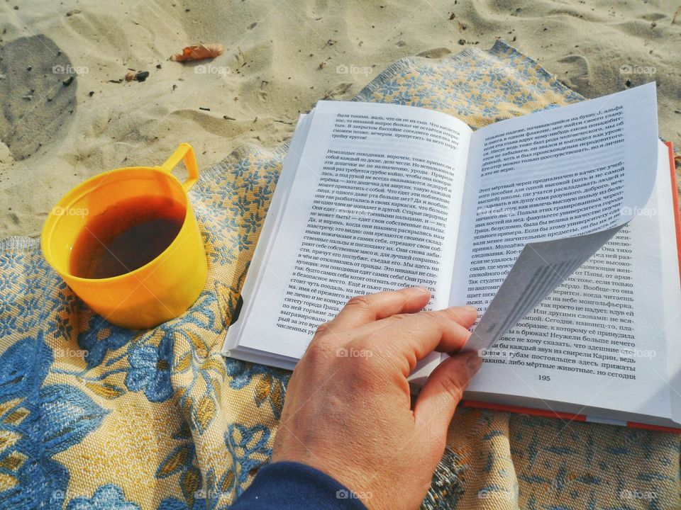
Operator: Who's farther from the camera here, the yellow plastic mug located at (x=150, y=279) or the mug handle?
Robot: mug handle
Operator: need width of the book page located at (x=562, y=203)
Measure in cm. Just the number.
Robot: 12.4
Operator: How far would I have to move to get from the dark liquid in mug located at (x=125, y=236) to the yellow plastic mug located at (x=150, y=279) in a straight line in cm? Just the number.
Robot: 5.5
Operator: What's your best estimate of how long the book page located at (x=562, y=203) is in cm? Just the number.
Robot: 17.9
Operator: wondering how long the dark liquid in mug located at (x=125, y=236) is
Measure in cm. Just the number.
Robot: 7.9
Operator: In the real world, how wide is the yellow plastic mug located at (x=150, y=279) in cm? Just the number.
Robot: 9.0
